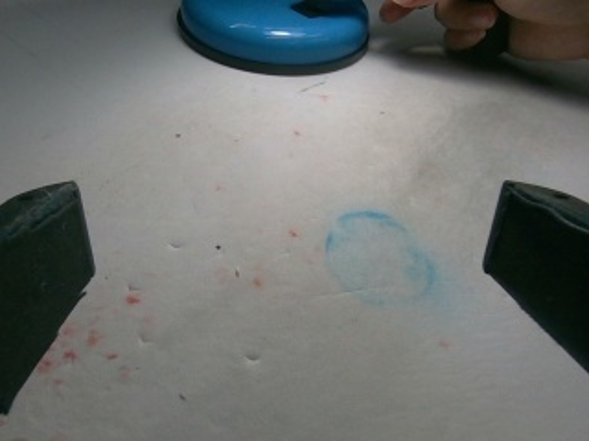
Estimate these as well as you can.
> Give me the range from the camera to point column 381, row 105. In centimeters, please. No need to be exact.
It's roughly 25 centimeters from the lens.
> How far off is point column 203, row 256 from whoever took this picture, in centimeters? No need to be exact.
Estimated at 16 centimeters.
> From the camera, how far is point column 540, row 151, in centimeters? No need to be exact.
Close to 24 centimeters.
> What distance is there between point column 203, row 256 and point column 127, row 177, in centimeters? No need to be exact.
approx 6 centimeters
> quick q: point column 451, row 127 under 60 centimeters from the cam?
yep
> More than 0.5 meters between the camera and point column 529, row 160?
nope
